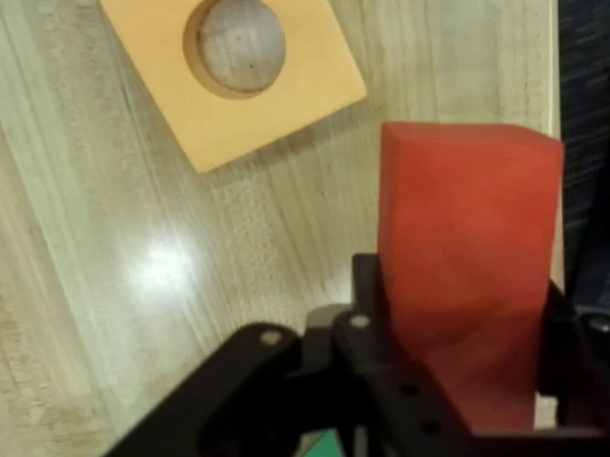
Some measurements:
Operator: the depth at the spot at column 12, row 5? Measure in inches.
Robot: approximately 9.4in
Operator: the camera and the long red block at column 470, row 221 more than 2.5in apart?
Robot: yes
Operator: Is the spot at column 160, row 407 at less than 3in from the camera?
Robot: no
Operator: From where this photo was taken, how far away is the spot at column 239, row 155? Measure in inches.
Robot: approximately 9.1in
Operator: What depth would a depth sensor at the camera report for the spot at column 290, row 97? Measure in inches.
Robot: approximately 8.8in
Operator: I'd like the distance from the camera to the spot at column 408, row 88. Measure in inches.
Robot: approximately 9.6in
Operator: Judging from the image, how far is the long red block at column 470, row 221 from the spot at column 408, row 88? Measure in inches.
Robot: approximately 5.0in
